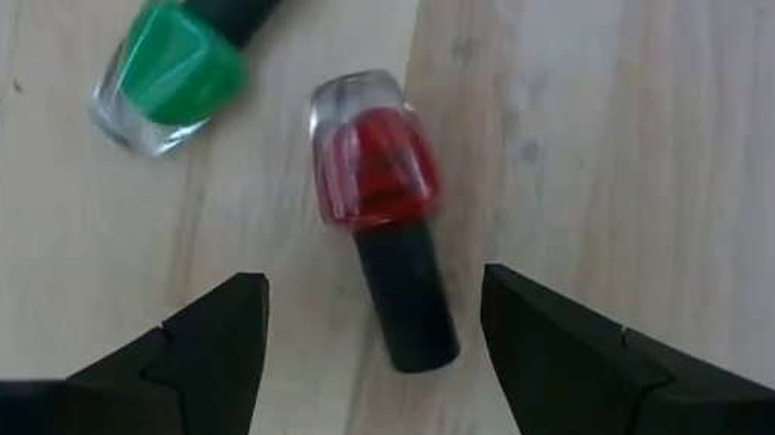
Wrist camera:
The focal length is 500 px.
Question: nearest to the jaws — the red nail polish bottle @ (383, 213) or the green nail polish bottle @ (189, 40)?
Answer: closer: the red nail polish bottle

